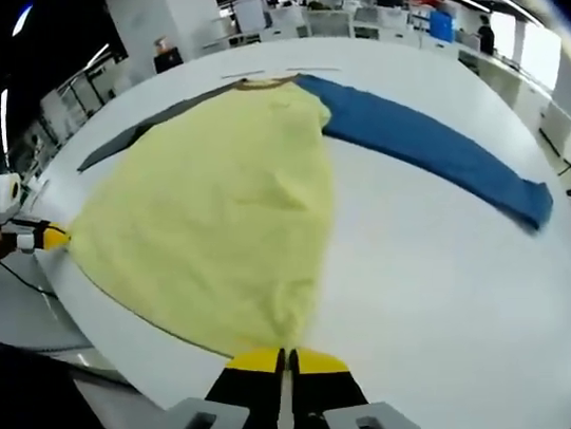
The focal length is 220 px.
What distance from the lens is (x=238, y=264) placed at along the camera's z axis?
148mm

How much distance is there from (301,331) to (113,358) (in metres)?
0.160

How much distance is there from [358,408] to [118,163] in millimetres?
443

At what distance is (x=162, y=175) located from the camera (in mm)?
236

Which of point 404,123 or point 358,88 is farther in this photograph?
point 358,88

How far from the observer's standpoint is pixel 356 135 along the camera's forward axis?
22.0 cm

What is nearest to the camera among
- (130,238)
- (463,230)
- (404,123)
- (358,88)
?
(463,230)

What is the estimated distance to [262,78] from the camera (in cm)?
40.3

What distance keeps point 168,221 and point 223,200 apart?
0.058m

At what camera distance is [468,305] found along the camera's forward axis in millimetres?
101

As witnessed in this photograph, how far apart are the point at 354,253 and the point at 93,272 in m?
0.258

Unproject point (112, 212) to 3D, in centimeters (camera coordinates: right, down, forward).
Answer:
(-22.0, -1.0, 22.4)

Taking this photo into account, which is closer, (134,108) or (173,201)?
(173,201)

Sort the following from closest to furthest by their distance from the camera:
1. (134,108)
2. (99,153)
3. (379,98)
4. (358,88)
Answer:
1. (379,98)
2. (358,88)
3. (99,153)
4. (134,108)

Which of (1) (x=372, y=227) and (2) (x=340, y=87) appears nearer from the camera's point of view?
(1) (x=372, y=227)

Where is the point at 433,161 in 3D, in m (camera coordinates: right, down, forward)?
(0.146, -0.058, 0.184)

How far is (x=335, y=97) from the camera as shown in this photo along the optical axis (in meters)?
0.283

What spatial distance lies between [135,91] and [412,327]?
4.839ft

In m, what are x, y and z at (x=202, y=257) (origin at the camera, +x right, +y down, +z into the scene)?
(-0.062, 0.031, 0.157)

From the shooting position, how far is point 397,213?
0.154 m

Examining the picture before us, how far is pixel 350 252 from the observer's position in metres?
0.142

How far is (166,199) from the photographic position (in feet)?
0.682

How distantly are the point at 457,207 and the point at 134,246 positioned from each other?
0.968 feet
